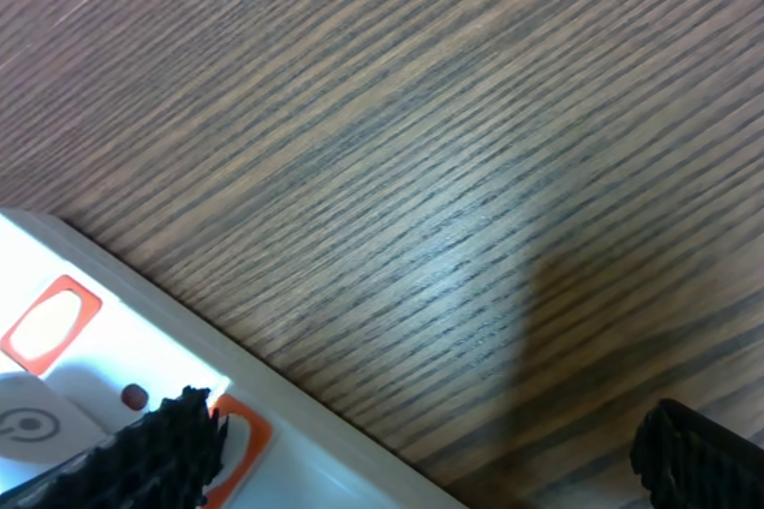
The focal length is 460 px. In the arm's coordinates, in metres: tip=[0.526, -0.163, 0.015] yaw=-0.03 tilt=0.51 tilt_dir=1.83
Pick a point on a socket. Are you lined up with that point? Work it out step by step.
Socket: at (89, 359)
Spot straight below the gripper: (455, 391)
Error right in the image ≈ -0.084 m
Error up in the image ≈ 0.009 m
Image right, in the arm's axes = (cos(yaw), sin(yaw)) = (cos(-0.03), sin(-0.03)) = (1.000, -0.030)
Image up, in the arm's axes = (-sin(yaw), cos(yaw)) = (0.030, 1.000)
Move = error right * image right + error up * image up = -0.084 * (1.000, -0.030) + 0.009 * (0.030, 1.000) = (-0.084, 0.012) m
Goal = tip + move = (0.526, -0.163) + (-0.084, 0.012) = (0.442, -0.151) m
Distance to move = sqrt((-0.084)^2 + 0.012^2) = 0.085 m
Lined up (within 0.02 m)? 0.085 >= 0.02, so no
